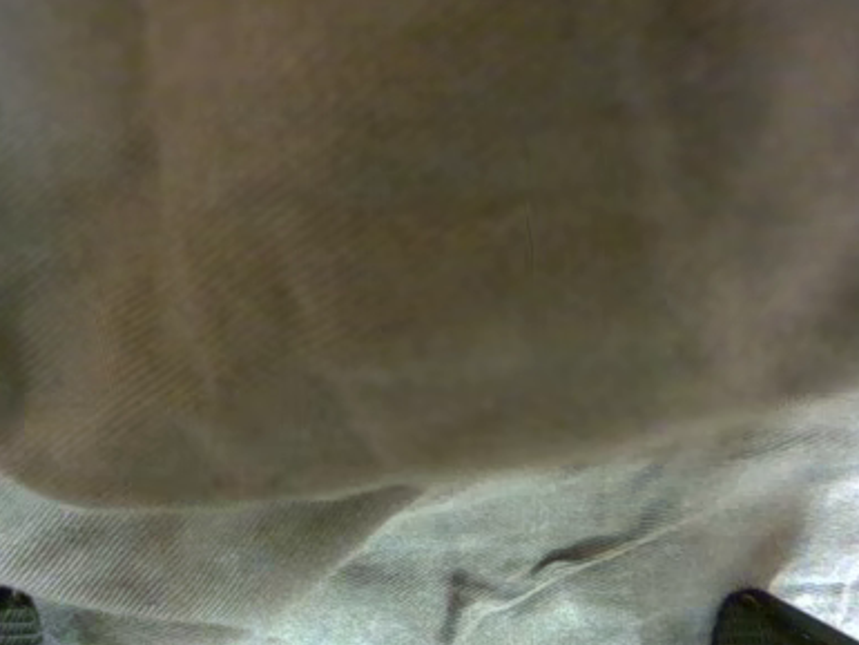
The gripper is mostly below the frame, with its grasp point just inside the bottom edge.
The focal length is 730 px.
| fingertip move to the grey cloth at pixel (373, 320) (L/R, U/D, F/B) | 0.00 m right, 0.05 m up and 0.01 m back |
